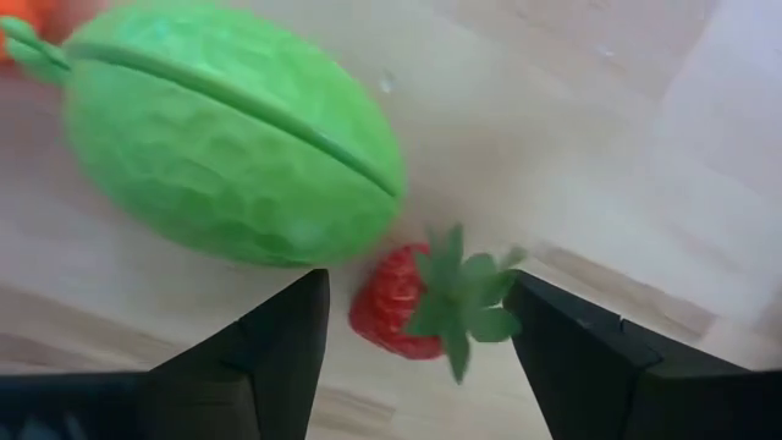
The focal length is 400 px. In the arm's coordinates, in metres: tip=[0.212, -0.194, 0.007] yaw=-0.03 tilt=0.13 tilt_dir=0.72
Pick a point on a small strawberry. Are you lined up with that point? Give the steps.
Small strawberry: pixel (420, 304)
Going straight down, the gripper lands at: (423, 276)
Offset right in the image ≈ -0.001 m
Offset up in the image ≈ -0.008 m
Image right, in the arm's axes = (cos(yaw), sin(yaw)) = (cos(-0.03), sin(-0.03)) = (1.000, -0.030)
Image up, in the arm's axes = (-sin(yaw), cos(yaw)) = (0.030, 1.000)
Move = offset right * image right + offset up * image up = -0.001 * (1.000, -0.030) + (-0.008) * (0.030, 1.000) = (-0.001, -0.008) m
Goal = tip + move = (0.212, -0.194) + (-0.001, -0.008) = (0.211, -0.202) m
Distance to move = sqrt((-0.001)^2 + (-0.008)^2) = 0.008 m
Lined up (within 0.02 m)? 0.008 < 0.02, so yes
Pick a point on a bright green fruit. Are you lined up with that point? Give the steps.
Bright green fruit: pixel (232, 154)
Going straight down, the gripper lands at: (423, 276)
Offset right in the image ≈ -0.040 m
Offset up in the image ≈ 0.040 m
Image right, in the arm's axes = (cos(yaw), sin(yaw)) = (cos(-0.03), sin(-0.03)) = (1.000, -0.030)
Image up, in the arm's axes = (-sin(yaw), cos(yaw)) = (0.030, 1.000)
Move = offset right * image right + offset up * image up = -0.040 * (1.000, -0.030) + 0.040 * (0.030, 1.000) = (-0.039, 0.041) m
Goal = tip + move = (0.212, -0.194) + (-0.039, 0.041) = (0.173, -0.153) m
Distance to move = sqrt((-0.039)^2 + 0.041^2) = 0.057 m
Lined up (within 0.02 m)? 0.057 >= 0.02, so no
